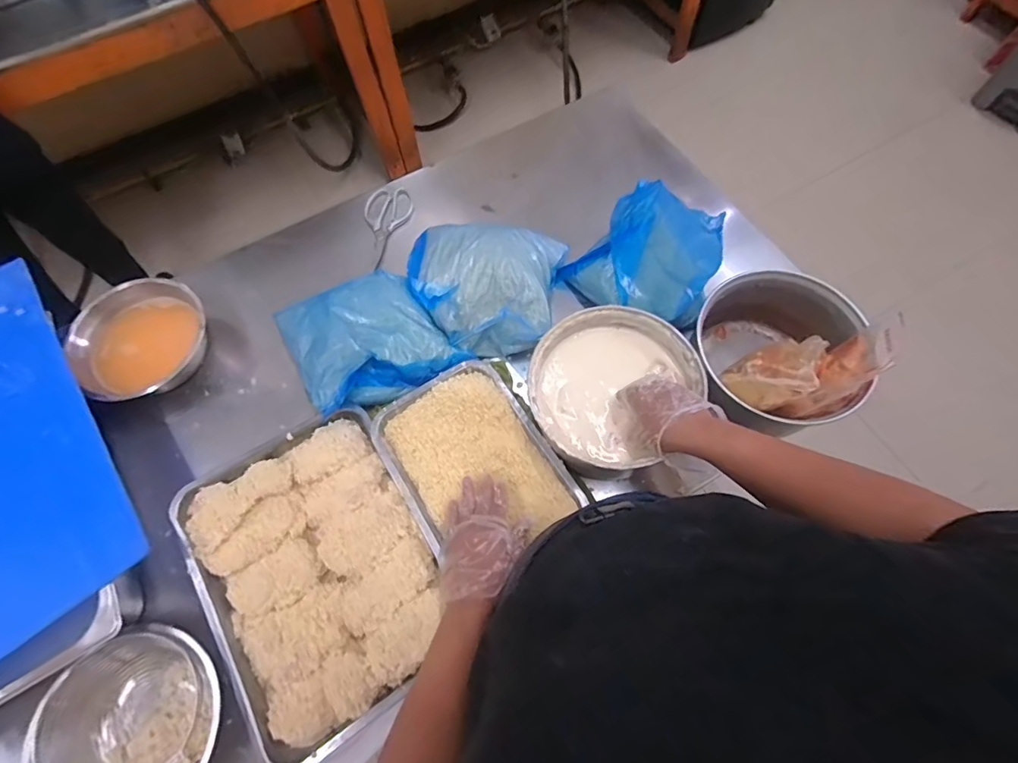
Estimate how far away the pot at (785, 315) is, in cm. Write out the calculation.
Edge pixels: (695, 326), (868, 326)
True span: about 25.8 cm
Span in pixels = 868 - 695 = 173 px
Focal length: about 480 px
Distance from the camera = focal length * true span / span in pixels = 480 * 25.8 / 173 = 71.6 cm
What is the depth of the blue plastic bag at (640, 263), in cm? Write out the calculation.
Edge pixels: (563, 265), (687, 327)
True span: about 21.0 cm
Span in pixels = sqrt((687 - 563)^2 + (327 - 265)^2) = 139 px
Distance from the camera = focal length * true span / span in pixels = 480 * 21.0 / 139 = 72.5 cm
